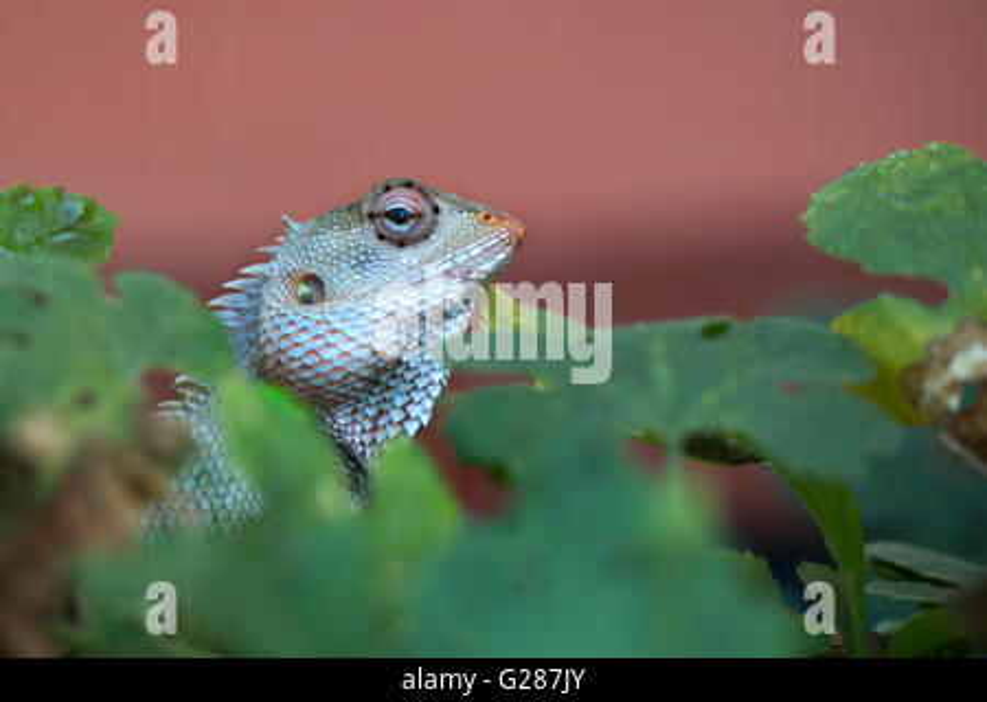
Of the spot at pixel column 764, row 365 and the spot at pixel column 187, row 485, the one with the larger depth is the spot at pixel column 187, row 485.
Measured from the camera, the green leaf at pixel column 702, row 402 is 17.1 centimeters away.
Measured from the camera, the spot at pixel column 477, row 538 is 15.4 centimeters away.
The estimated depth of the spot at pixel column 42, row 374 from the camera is 16.3 centimeters.
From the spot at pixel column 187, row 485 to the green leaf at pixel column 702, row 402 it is 10.4 centimeters.
